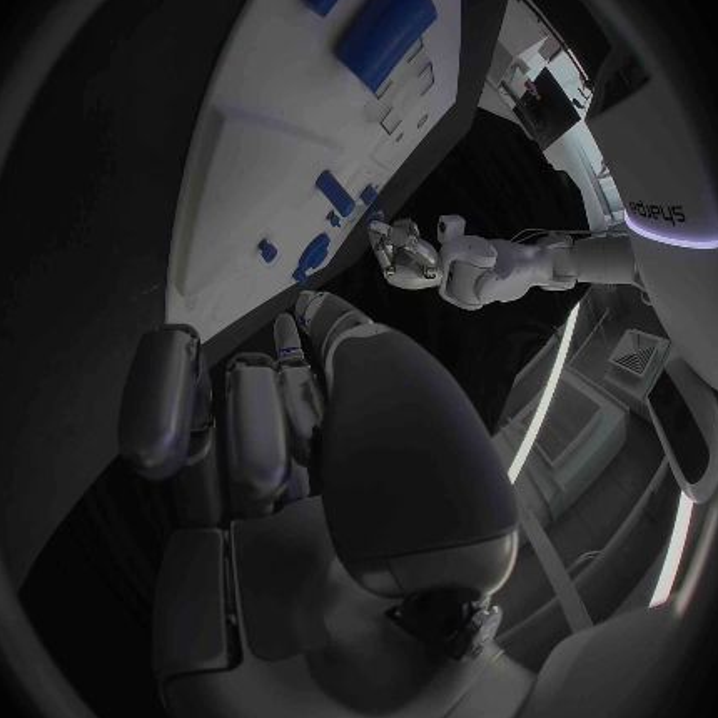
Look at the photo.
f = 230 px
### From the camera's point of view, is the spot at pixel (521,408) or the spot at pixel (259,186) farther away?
The spot at pixel (521,408)

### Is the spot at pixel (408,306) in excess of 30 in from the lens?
Yes

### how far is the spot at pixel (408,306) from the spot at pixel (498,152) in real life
Approximately 41.8 in

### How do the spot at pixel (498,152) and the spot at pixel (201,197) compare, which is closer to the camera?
The spot at pixel (201,197)

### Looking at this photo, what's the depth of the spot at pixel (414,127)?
Approximately 9.7 in

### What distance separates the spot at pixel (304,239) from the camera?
Approximately 11.4 in

